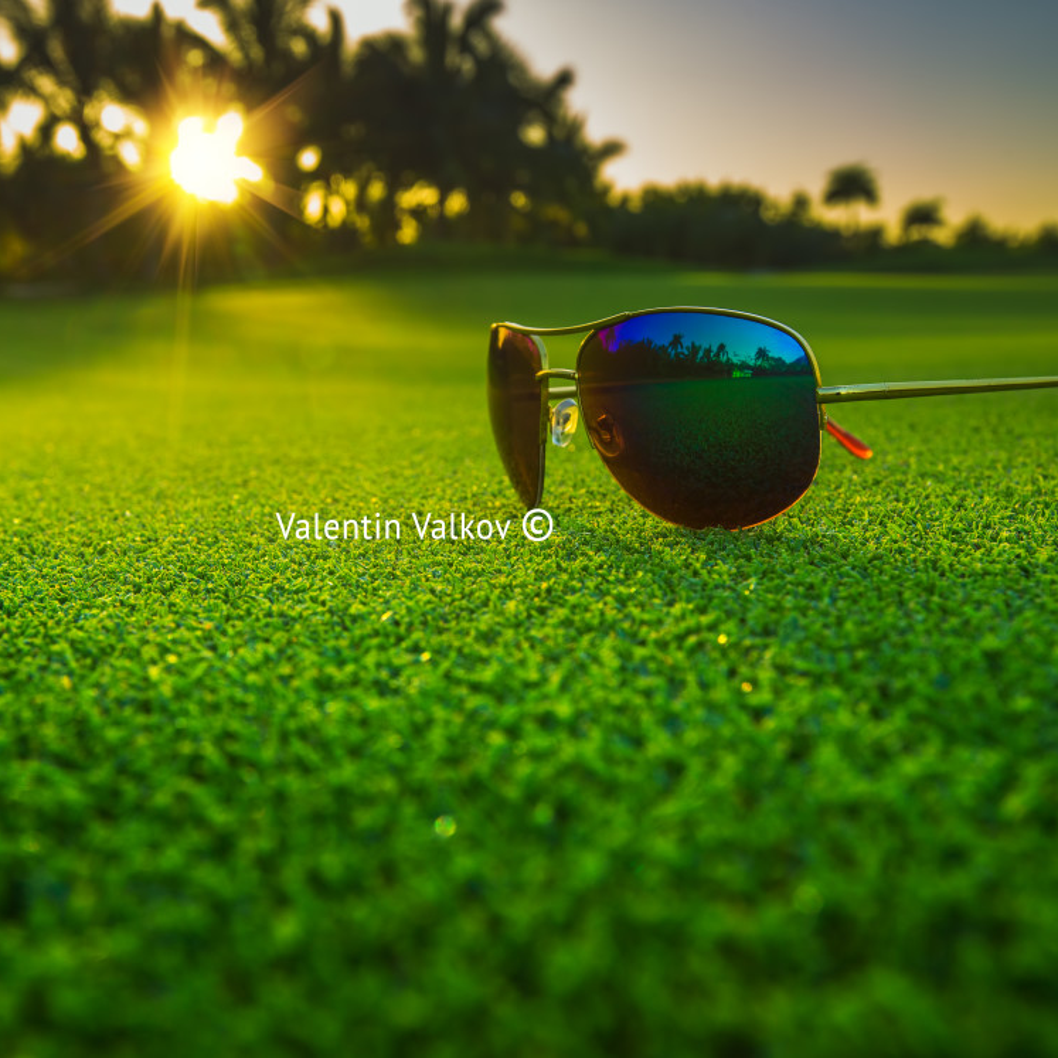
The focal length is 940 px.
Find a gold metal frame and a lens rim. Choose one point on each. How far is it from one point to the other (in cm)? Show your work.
Gold metal frame: pixel (864, 387), depth: about 21.5 cm
Lens rim: pixel (734, 315), depth: about 22.3 cm
Gap across the image: about 3.3 cm
Depth gap = 22.3 - 21.5 = 0.8 cm
Straight-line distance = sqrt(gap across the image^2 + depth gap^2) = sqrt(3.3^2 + 0.8^2) = 3.4 cm
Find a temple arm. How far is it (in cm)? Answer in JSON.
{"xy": [1013, 384], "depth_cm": 21.6}
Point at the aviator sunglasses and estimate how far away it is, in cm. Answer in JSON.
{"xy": [701, 408], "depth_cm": 22.9}
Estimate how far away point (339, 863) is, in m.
0.12
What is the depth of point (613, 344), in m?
0.24
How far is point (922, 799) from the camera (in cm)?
12.1
